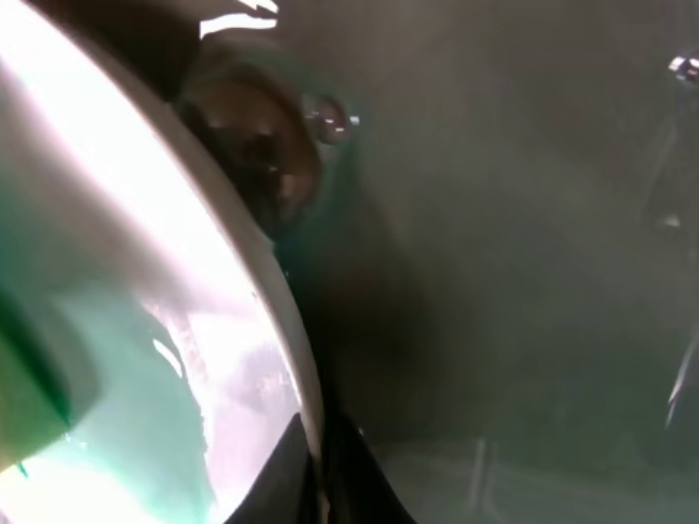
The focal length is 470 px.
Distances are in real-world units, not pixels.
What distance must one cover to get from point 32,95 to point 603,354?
12.3 centimetres

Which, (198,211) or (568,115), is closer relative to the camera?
(568,115)

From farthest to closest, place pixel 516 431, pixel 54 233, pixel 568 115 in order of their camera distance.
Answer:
pixel 54 233, pixel 516 431, pixel 568 115

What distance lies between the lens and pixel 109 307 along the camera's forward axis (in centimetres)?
11.2

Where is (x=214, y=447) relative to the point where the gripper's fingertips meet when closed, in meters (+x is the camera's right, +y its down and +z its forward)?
(-0.028, 0.012, 0.021)

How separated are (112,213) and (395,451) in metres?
0.08

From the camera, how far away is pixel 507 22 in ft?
0.22

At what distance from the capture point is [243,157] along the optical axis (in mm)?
89

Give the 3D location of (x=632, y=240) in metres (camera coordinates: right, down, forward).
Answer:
(0.042, -0.003, 0.072)

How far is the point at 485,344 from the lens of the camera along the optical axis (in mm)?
85

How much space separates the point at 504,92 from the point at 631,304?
0.125 feet

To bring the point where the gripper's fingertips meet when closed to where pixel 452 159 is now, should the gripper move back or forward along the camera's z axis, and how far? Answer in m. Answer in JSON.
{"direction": "back", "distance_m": 0.019}

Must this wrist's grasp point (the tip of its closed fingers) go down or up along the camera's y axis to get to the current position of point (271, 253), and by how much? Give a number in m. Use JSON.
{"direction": "up", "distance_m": 0.036}

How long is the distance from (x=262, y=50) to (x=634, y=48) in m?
0.06

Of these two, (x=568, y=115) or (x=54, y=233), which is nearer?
(x=568, y=115)

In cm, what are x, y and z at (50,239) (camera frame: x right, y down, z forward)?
(-7.3, -0.5, 11.0)

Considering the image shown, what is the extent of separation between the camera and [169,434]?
12.0cm

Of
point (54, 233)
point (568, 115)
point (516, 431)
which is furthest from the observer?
point (54, 233)

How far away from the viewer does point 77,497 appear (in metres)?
0.14

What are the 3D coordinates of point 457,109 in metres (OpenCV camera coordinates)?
(0.016, -0.023, 0.073)

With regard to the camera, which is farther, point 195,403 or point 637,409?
point 195,403

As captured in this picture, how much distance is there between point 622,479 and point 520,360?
0.03 metres

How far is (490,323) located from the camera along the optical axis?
8.4 cm

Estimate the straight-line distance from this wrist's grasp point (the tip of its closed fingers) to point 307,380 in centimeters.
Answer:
1.1

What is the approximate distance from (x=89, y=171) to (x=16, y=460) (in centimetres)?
9.1

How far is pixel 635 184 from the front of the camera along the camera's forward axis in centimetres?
6.9

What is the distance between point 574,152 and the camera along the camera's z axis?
70 mm
